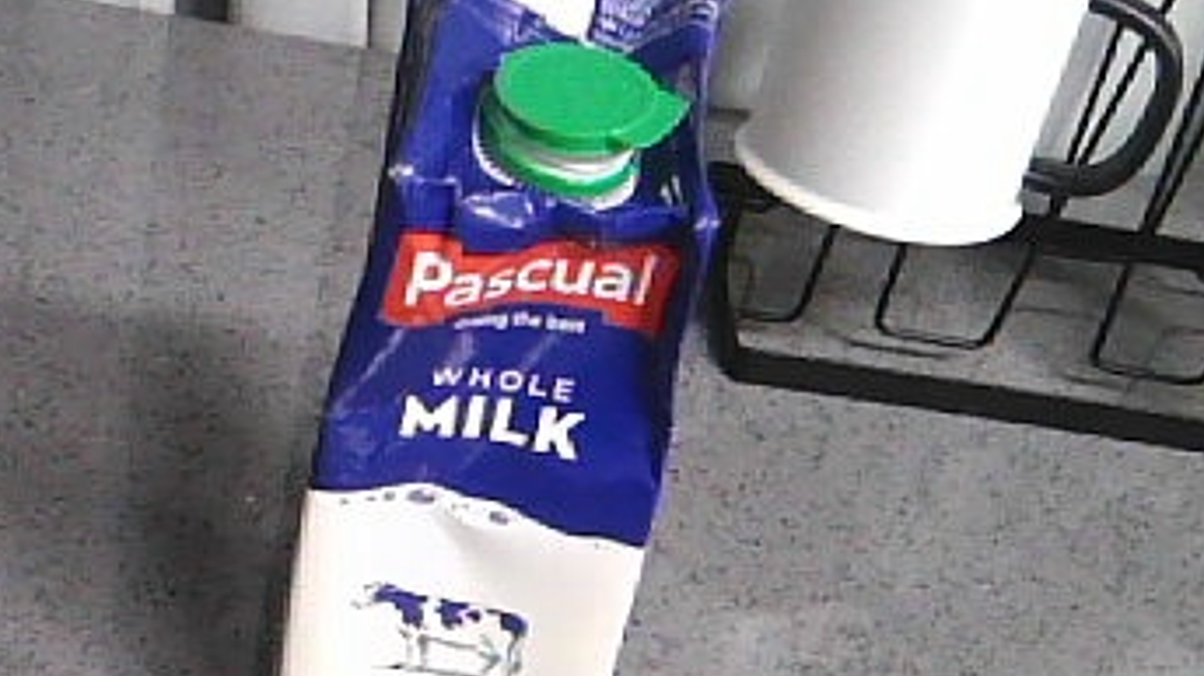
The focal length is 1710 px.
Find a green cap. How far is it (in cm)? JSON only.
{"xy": [575, 110], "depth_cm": 30.9}
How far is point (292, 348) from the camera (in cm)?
56.7
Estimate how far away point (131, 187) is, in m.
0.619
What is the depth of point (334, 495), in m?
0.350
